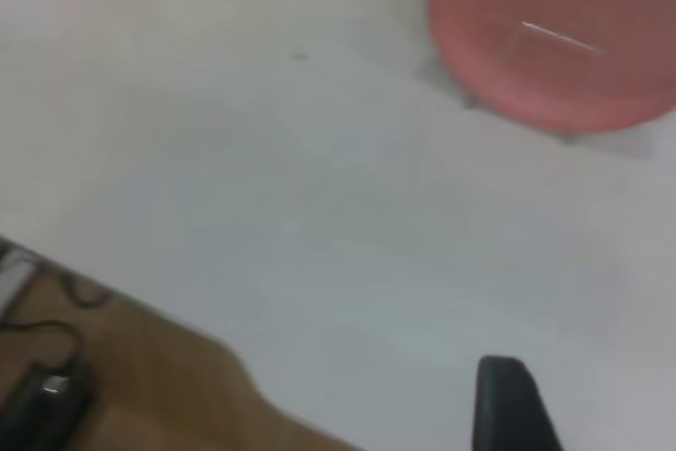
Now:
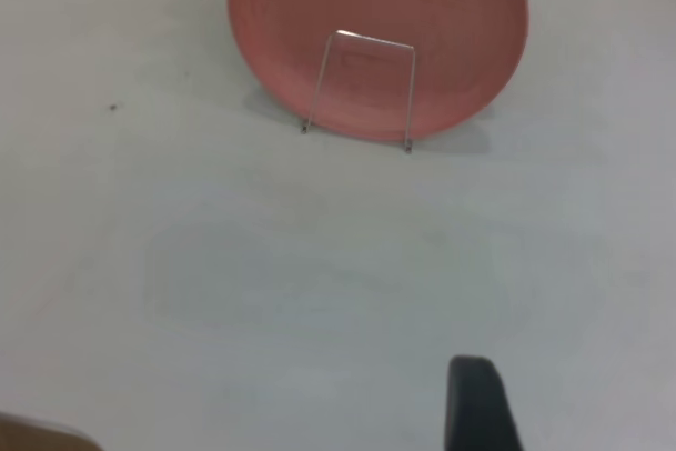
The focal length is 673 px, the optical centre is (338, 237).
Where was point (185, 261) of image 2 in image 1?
[340, 215]
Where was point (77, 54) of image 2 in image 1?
[273, 0]
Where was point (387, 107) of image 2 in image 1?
[557, 98]
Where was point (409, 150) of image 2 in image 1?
[570, 142]
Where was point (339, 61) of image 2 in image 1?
[518, 45]
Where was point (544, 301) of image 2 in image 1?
[673, 322]
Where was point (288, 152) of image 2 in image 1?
[450, 127]
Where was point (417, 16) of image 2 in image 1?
[610, 14]
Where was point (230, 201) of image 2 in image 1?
[388, 166]
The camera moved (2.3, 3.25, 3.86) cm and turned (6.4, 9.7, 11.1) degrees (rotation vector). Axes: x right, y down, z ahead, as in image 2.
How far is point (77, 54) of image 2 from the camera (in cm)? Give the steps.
Same point in image 1: (273, 0)
Lens distortion: small
Without the rotation = (273, 0) rotated by (-6.4, -9.7, -11.1) degrees = (121, 102)
Shift in y = 102 − 54 = 48 px
Pixels from centre = 102 − 237 = -135 px
Depth = (focal length × move down − pixels from centre × move ahead) / shift = (673 × 3.25 − (-135) × 3.86) / 48 = (2187.25 − (-521.1)) / 48 = 2708.35 / 48 = 56.4 cm
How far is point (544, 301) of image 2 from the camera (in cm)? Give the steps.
Same point in image 1: (673, 322)
Lens distortion: small
Without the rotation = (673, 322) rotated by (-6.4, -9.7, -11.1) degrees = (561, 338)
Shift in y = 338 − 301 = 37 px
Pixels from centre = 338 − 237 = 101 px
Depth = (focal length × move down − pixels from centre × move ahead) / shift = (673 × 3.25 − 101 × 3.86) / 37 = (2187.25 − 389.86) / 37 = 1797.39 / 37 = 48.6 cm
